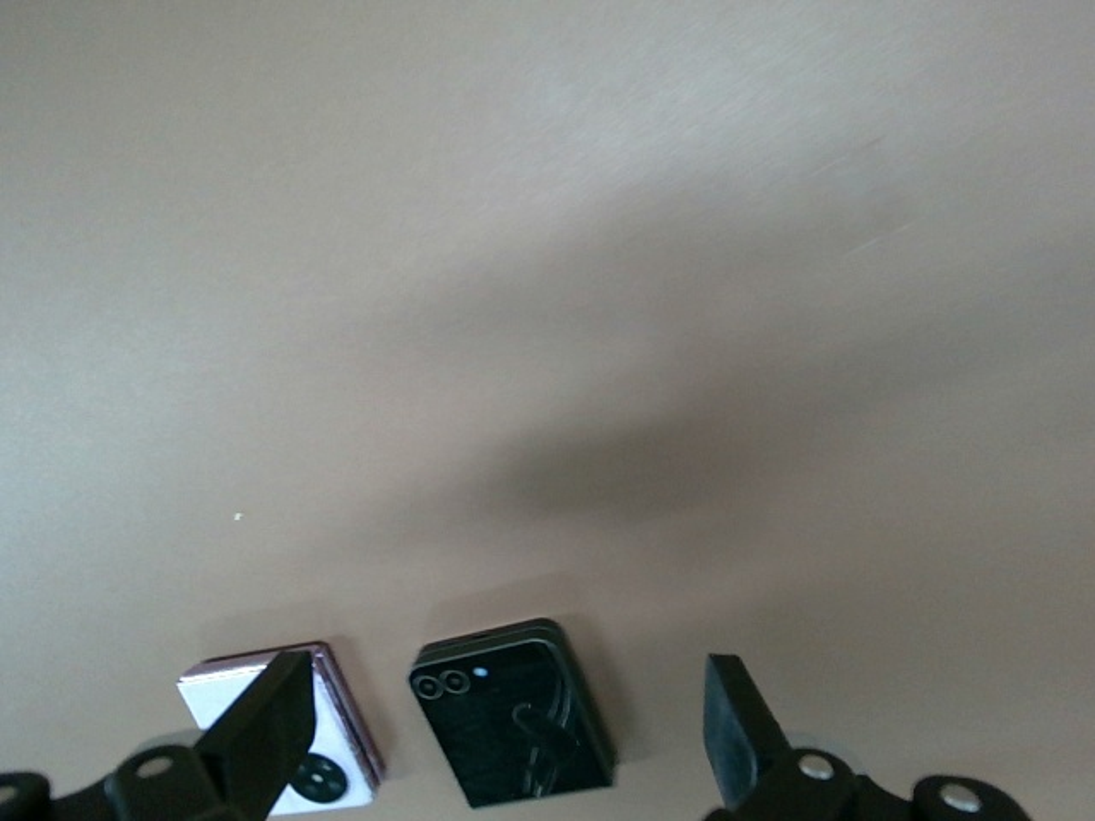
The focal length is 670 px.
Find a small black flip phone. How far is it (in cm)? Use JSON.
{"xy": [512, 712], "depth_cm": 28.9}
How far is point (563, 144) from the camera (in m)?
0.225
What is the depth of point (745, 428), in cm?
24.7
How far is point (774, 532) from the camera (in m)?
0.258
